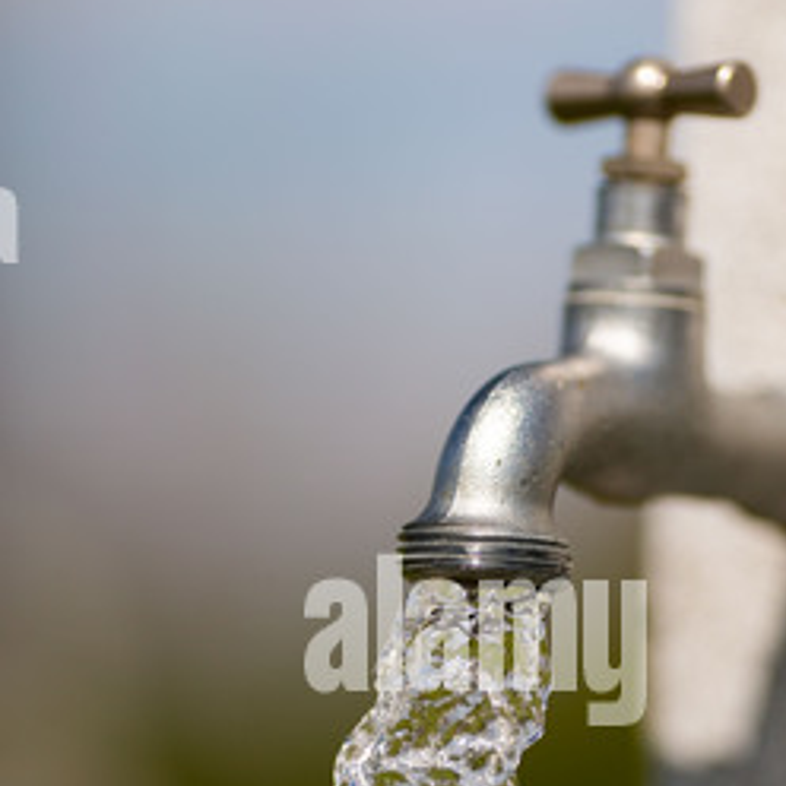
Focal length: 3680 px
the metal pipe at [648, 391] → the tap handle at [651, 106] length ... 5.1 centimetres.
